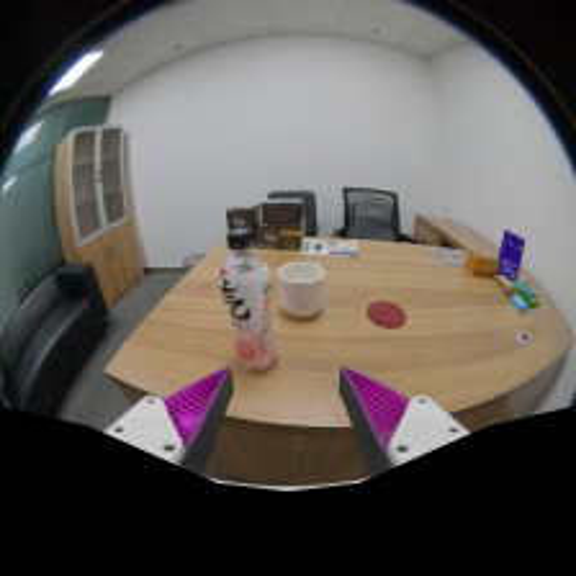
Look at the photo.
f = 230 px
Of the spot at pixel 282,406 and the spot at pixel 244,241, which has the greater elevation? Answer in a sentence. It's the spot at pixel 244,241.
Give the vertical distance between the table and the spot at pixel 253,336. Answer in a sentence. It's 7.5 cm up.
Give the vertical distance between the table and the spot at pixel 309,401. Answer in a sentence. Its height is 0.0 cm.
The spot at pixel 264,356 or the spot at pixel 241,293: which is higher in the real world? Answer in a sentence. It's the spot at pixel 241,293.
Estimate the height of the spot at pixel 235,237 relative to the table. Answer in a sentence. Its height is 20.7 cm.
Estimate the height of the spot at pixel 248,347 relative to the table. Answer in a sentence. It's 5.4 cm up.
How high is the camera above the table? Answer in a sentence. The camera is at 28.0 cm.
